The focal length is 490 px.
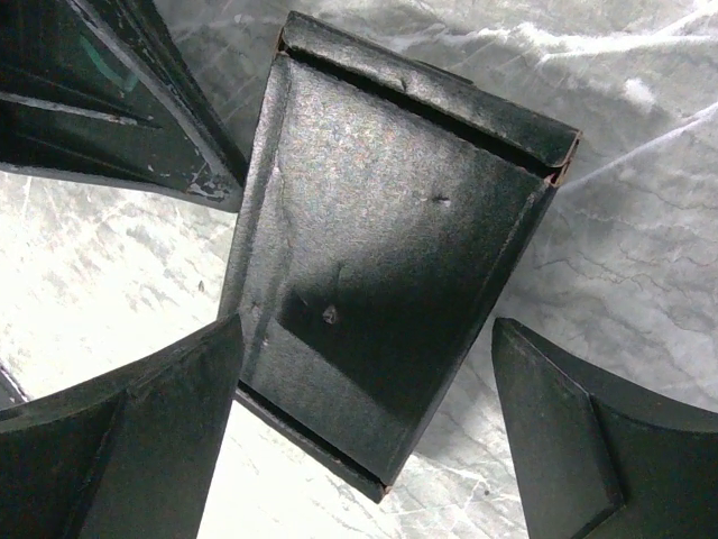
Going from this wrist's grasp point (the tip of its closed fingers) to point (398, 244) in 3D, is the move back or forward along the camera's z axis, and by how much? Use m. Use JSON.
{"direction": "back", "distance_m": 0.019}

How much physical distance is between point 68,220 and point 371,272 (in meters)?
0.200

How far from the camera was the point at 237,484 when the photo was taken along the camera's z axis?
0.847ft

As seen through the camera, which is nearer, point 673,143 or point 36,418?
point 36,418

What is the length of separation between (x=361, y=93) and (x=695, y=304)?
10.1 centimetres

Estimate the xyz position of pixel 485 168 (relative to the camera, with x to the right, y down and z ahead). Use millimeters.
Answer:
(30, -24, 112)

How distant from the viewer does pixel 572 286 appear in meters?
0.136

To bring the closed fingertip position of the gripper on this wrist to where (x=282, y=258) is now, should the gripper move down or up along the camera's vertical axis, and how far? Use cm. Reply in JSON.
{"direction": "up", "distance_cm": 2.1}

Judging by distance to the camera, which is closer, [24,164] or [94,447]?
[94,447]

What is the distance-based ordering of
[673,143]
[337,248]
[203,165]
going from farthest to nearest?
[203,165] > [337,248] > [673,143]

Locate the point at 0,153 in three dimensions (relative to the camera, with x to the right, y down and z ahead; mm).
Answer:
(-105, -34, 148)

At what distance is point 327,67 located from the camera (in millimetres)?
124

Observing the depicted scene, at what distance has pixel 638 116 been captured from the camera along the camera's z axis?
0.376ft

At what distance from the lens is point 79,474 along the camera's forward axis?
73mm

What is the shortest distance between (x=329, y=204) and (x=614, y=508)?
97 mm

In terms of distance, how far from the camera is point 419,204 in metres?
0.123

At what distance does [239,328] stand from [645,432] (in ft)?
0.387

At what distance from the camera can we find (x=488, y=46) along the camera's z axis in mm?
128

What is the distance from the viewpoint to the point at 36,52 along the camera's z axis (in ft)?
0.453

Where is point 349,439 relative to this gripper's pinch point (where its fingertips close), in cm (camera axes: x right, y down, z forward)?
(-0.6, 4.0, 1.6)

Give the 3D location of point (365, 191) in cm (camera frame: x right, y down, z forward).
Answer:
(0.2, -2.1, 13.0)

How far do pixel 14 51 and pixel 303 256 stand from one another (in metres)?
0.096

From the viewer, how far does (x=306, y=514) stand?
0.236 metres

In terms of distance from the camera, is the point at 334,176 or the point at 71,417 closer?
the point at 71,417

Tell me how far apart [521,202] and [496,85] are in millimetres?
39

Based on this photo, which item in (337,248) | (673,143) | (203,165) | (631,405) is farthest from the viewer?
(203,165)

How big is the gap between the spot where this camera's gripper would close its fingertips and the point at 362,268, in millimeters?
21
